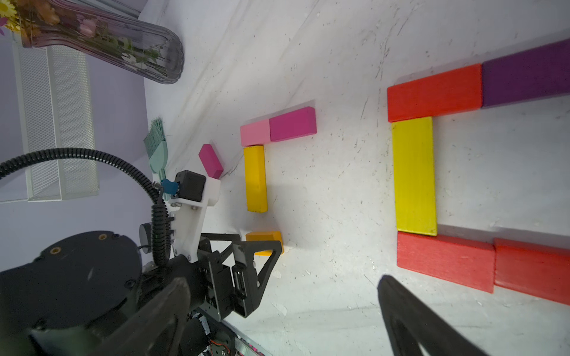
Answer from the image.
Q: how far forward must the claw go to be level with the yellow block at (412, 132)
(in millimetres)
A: 101
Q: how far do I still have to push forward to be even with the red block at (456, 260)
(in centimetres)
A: 4.8
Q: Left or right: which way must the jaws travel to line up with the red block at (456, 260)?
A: right
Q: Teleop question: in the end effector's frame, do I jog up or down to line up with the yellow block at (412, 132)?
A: up
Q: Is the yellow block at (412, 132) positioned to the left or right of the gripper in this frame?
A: right
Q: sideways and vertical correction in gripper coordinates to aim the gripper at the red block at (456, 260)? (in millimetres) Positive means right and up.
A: 133, -35
